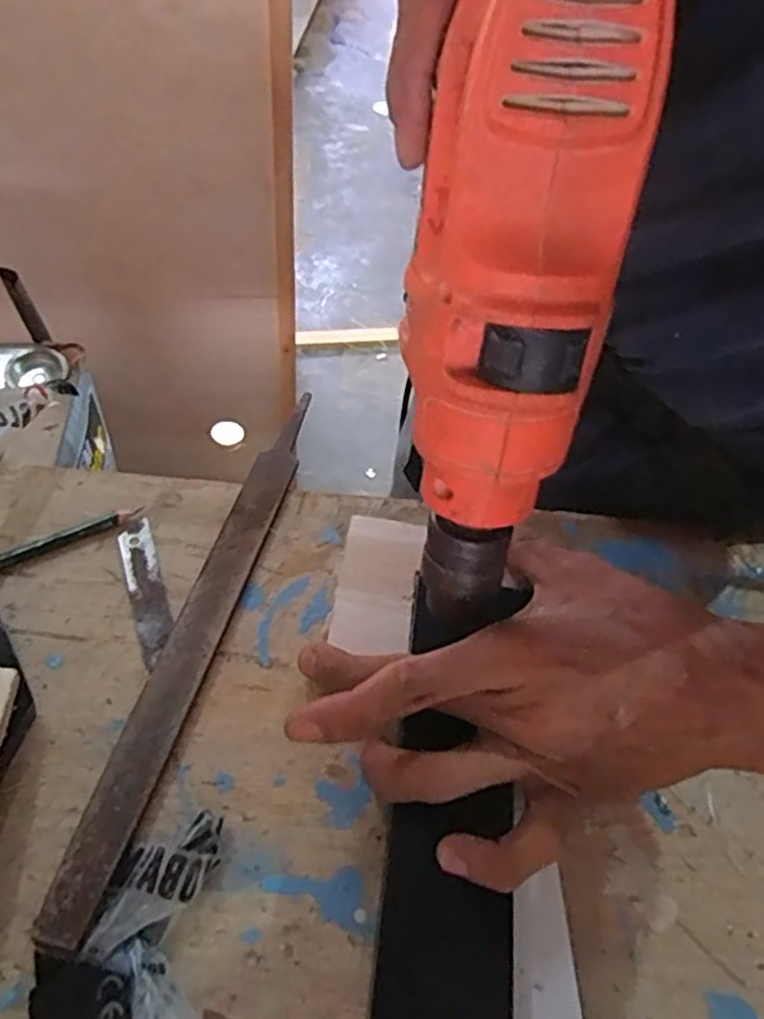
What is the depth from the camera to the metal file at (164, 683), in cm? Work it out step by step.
Edges: (308, 394), (47, 954)
Physical size across the view: about 29.8 cm
Apparent size = sqrt((308 - 47)^2 + (954 - 394)^2) = 618 px
Focal length: about 700 px
Depth = focal length * physical size / apparent size = 700 * 29.8 / 618 = 33.8 cm
